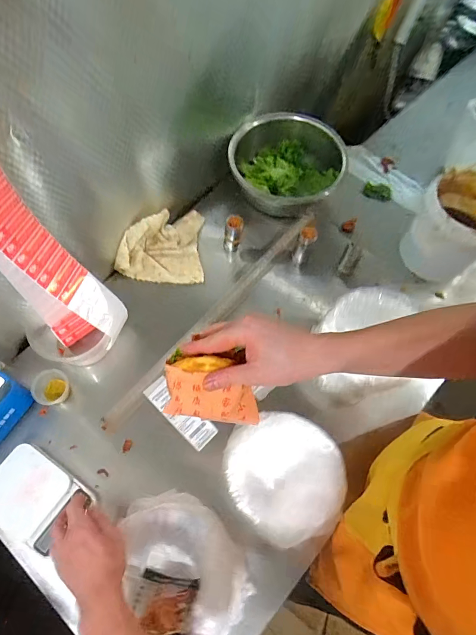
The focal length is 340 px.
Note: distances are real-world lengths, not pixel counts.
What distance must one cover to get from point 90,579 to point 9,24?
0.630 m

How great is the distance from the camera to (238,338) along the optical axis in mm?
363

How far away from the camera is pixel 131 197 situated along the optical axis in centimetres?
72.2

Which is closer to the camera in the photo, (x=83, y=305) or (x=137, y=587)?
(x=137, y=587)

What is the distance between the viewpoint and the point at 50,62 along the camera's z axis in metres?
0.457

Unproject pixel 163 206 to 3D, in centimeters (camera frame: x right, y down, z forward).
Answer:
(-18.0, -24.2, 82.7)

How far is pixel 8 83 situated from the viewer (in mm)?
429

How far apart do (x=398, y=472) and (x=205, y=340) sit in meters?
0.303

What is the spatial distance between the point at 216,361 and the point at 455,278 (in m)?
0.589

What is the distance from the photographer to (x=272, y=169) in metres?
0.883

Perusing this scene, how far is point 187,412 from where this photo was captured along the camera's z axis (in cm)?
41.9

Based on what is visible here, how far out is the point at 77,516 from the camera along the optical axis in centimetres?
39.7

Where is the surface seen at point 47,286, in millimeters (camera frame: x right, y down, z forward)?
(-318, -46, 545)

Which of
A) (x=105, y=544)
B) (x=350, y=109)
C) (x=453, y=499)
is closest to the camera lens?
(x=453, y=499)

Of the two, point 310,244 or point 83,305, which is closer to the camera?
point 83,305

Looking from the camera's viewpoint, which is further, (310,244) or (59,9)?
(310,244)

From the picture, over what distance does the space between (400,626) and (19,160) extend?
32.19 inches

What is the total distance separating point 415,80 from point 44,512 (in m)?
1.461

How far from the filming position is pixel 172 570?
0.473m

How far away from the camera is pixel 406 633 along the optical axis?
1.304ft

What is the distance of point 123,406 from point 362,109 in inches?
42.69

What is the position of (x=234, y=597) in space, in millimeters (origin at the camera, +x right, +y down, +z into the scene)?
(-5, 428, 452)

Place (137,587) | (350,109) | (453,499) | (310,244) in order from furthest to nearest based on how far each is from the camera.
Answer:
(350,109)
(310,244)
(137,587)
(453,499)
